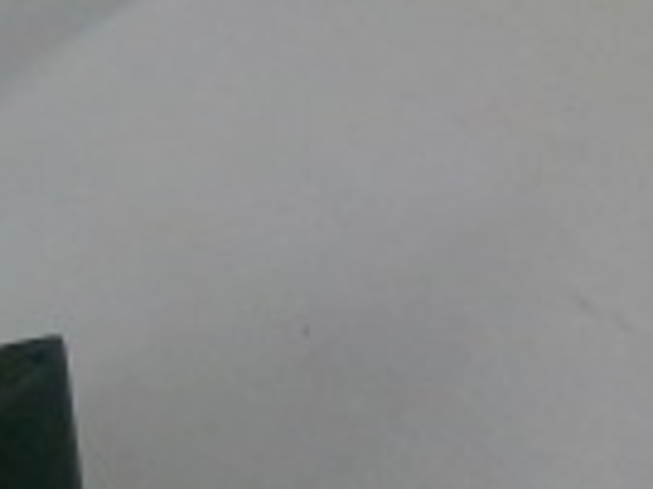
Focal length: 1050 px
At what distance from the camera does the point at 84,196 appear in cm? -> The point at 84,196 sits 17.3 centimeters from the camera.
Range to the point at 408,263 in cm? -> The depth of the point at 408,263 is 16.5 centimeters.
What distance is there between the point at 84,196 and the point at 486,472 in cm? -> Going straight from the point at 84,196 to the point at 486,472 covers 7.7 centimeters.
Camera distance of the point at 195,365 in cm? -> Relative to the camera, the point at 195,365 sits at a depth of 15.3 centimeters.
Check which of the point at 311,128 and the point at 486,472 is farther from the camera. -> Comparing the point at 486,472 and the point at 311,128, the more distant object is the point at 311,128.
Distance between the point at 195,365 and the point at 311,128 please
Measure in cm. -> As the crow flies, the point at 195,365 to the point at 311,128 is 5.1 centimeters.
